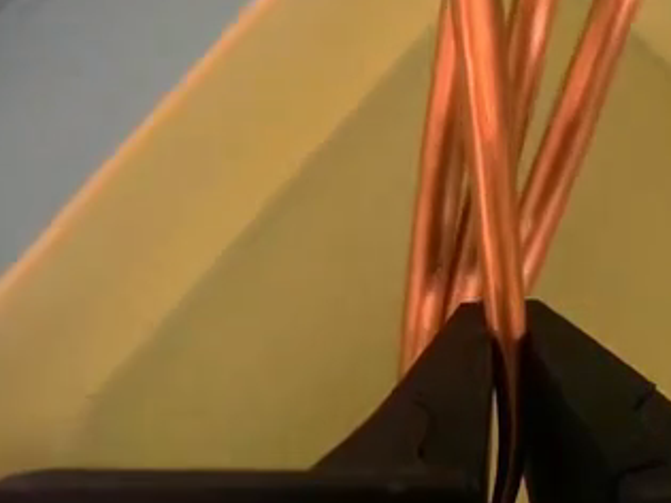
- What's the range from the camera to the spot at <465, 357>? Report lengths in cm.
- about 8.3 cm
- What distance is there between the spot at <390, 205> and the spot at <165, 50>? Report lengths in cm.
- about 6.7 cm
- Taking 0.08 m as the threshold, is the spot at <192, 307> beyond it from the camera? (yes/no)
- yes
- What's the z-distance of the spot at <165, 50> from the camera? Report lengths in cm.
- about 17.3 cm
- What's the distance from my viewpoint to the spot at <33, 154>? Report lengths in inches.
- about 7.0 in
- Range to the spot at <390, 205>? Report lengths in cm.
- about 16.5 cm
